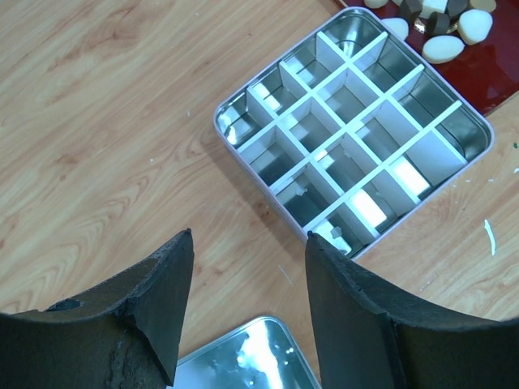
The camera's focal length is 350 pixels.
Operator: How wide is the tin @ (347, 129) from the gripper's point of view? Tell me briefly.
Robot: Close to 7.2 in.
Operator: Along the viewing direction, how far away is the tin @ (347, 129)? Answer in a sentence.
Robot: I'd say 12.1 in.
